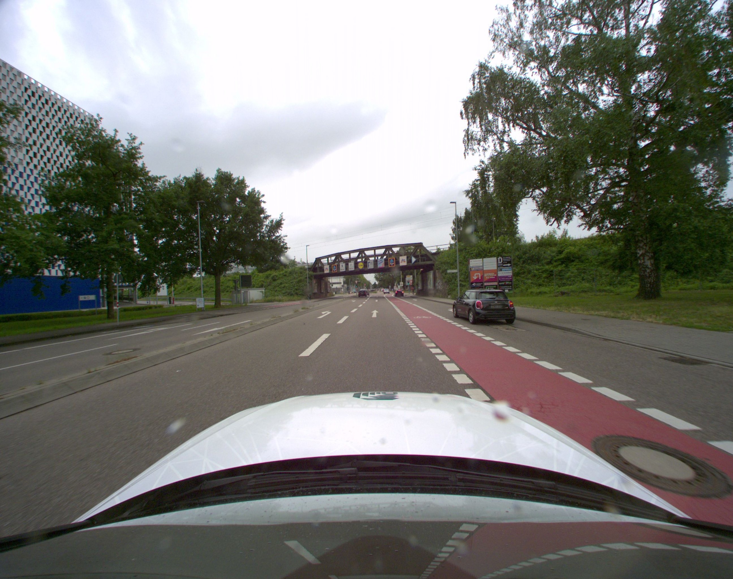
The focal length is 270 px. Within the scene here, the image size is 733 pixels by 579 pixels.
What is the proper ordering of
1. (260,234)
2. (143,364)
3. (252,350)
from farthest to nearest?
(260,234), (252,350), (143,364)

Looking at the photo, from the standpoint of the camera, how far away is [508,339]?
773cm

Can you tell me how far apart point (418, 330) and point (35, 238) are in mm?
19500

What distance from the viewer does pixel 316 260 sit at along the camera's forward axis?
5706 centimetres

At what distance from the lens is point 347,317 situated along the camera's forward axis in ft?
48.8

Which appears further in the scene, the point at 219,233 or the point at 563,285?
the point at 219,233

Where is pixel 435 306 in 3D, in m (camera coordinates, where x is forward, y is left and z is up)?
(21.27, -4.93, -1.45)

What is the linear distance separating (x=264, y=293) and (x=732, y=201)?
172 feet

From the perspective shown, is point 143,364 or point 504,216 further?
point 504,216

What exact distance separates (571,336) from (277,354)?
27.1ft

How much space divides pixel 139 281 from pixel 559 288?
3904 cm

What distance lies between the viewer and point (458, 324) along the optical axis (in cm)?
1089

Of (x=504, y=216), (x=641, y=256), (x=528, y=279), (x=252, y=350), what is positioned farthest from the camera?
(x=528, y=279)

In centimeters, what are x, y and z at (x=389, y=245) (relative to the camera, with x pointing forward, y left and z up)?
(4638, -297, 704)

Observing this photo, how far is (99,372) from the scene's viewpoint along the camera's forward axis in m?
4.81

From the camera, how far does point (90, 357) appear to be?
722 cm

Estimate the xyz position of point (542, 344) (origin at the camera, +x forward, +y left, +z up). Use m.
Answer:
(7.03, -4.37, -1.44)

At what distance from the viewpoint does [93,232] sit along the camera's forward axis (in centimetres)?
2090

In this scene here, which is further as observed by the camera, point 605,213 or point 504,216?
point 605,213

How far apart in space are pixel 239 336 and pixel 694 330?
524 inches

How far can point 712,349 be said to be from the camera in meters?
5.78

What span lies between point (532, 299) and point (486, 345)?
15.6 meters

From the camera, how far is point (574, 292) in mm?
21077
